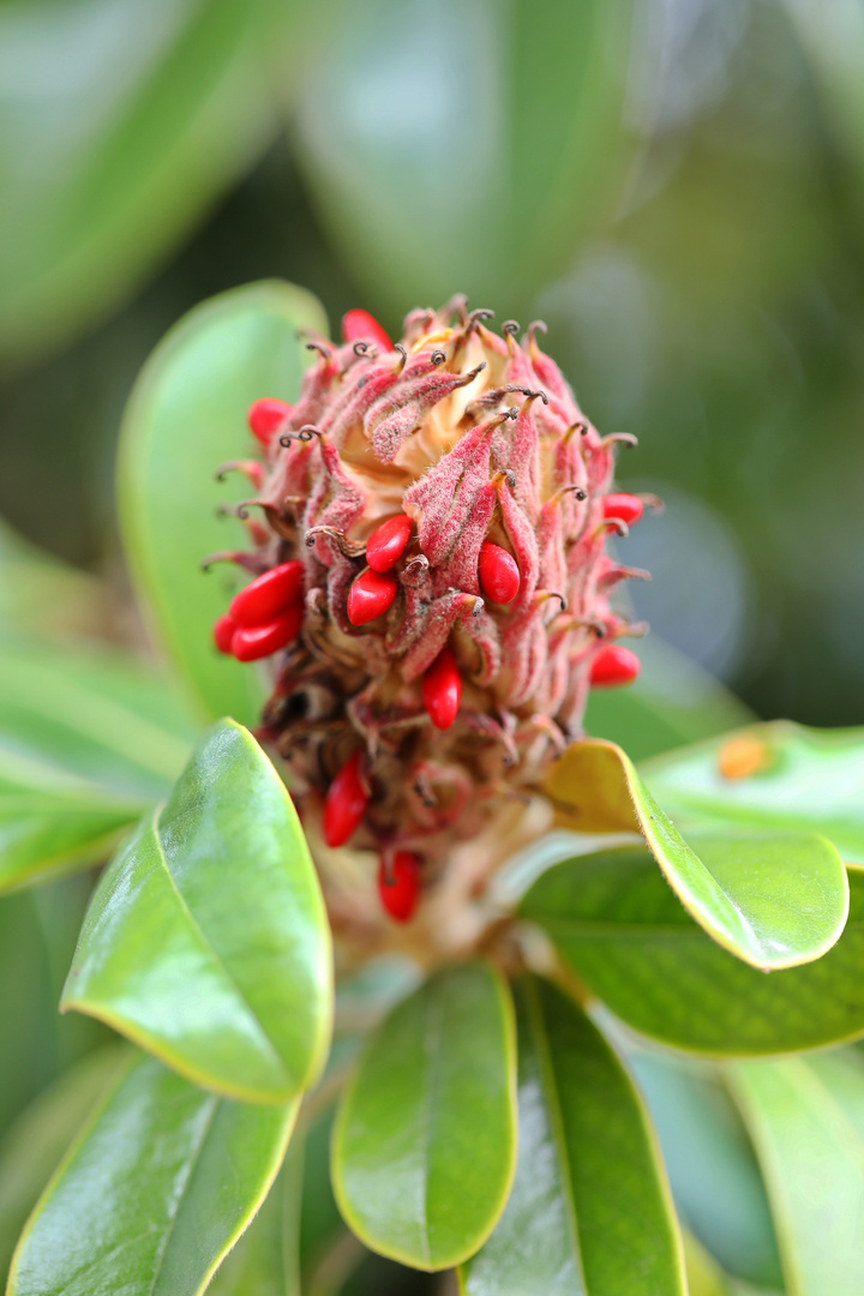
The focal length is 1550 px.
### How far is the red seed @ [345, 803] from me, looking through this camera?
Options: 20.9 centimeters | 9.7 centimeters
20.9 centimeters

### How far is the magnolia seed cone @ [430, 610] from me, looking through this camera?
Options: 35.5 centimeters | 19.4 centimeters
19.4 centimeters

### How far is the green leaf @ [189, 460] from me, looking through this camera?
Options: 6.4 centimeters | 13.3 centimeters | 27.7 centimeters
27.7 centimeters

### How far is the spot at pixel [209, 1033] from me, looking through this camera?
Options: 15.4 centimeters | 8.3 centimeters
15.4 centimeters

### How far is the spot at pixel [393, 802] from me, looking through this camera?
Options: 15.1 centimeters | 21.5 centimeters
21.5 centimeters

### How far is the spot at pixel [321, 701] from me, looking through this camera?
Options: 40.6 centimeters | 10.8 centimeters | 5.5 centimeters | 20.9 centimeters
20.9 centimeters

